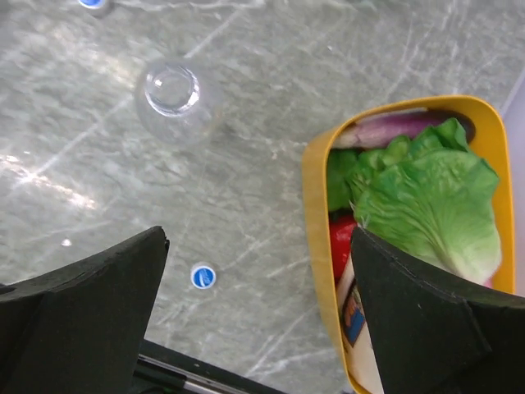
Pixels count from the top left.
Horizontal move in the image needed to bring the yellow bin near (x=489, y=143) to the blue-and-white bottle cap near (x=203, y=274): left.
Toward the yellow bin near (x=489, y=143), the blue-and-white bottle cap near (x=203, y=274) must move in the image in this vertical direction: up.
